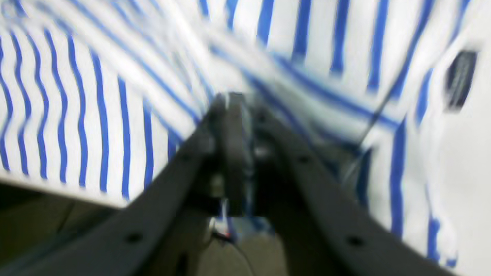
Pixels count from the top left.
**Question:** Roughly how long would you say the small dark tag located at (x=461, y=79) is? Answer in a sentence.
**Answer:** Tip to tip, the small dark tag located at (x=461, y=79) measures about 3.0 cm.

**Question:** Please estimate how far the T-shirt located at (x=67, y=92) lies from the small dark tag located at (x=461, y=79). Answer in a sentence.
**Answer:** The T-shirt located at (x=67, y=92) and the small dark tag located at (x=461, y=79) are 23.2 cm apart.

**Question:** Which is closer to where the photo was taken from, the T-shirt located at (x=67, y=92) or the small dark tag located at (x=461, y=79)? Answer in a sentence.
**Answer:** Weighing the T-shirt located at (x=67, y=92) against the small dark tag located at (x=461, y=79) for camera distance, the nearer is the small dark tag.

